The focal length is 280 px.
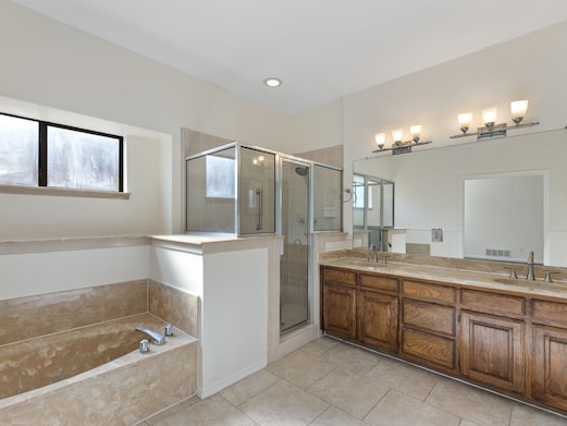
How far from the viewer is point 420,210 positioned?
2.77 m

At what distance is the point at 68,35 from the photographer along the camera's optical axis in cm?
223

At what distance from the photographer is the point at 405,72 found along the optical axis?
2814 millimetres

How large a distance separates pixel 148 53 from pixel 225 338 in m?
2.60

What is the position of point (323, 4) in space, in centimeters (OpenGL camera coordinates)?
(29, 146, -196)

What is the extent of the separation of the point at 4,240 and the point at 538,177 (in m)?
4.13

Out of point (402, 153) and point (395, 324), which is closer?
point (395, 324)

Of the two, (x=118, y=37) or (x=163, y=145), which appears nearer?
(x=118, y=37)

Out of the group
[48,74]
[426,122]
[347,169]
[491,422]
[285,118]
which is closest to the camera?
[491,422]

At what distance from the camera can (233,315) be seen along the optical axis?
2243mm

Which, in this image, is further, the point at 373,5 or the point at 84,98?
the point at 84,98

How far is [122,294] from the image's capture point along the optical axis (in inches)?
99.3

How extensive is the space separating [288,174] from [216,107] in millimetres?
1152

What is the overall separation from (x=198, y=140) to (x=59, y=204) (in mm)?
1356

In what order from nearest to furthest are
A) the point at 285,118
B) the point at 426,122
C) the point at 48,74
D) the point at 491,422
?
the point at 491,422 → the point at 48,74 → the point at 426,122 → the point at 285,118

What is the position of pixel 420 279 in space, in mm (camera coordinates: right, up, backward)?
(1172, -567, -2285)

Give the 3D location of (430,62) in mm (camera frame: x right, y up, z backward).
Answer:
(1424, 1445, -2630)

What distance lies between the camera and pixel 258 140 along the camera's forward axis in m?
3.63

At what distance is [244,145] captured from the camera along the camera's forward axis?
8.16ft

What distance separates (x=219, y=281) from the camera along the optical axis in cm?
215

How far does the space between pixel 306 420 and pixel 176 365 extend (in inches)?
38.2

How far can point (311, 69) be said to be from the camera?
9.17 ft

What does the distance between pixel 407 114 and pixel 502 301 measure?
6.40ft
